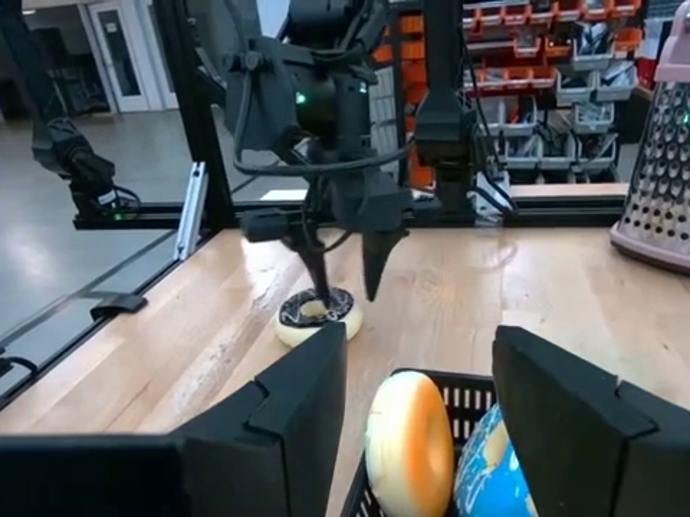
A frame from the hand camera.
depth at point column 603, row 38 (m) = 1.866
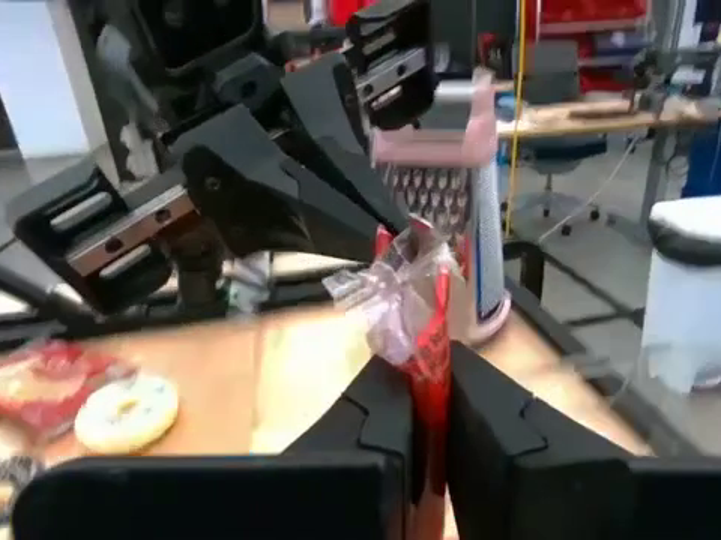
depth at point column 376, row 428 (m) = 0.065
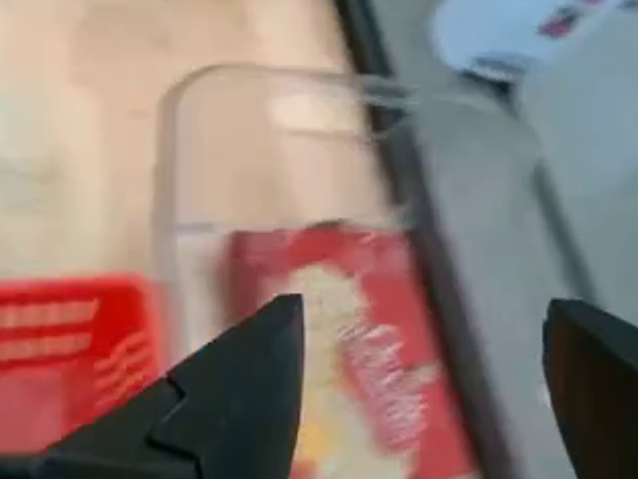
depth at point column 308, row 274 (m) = 0.323
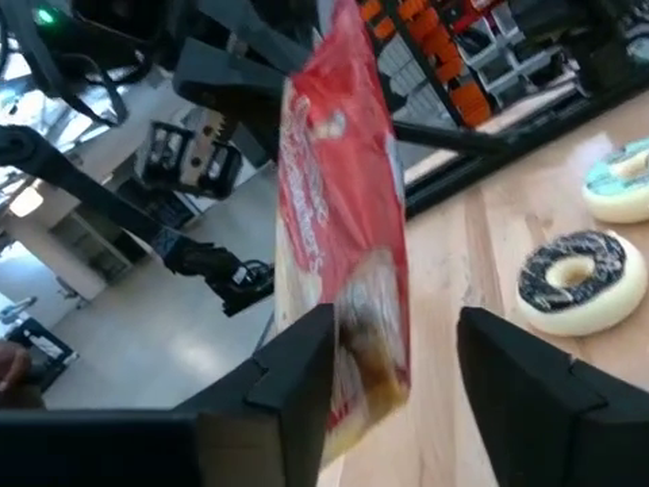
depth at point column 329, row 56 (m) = 0.155
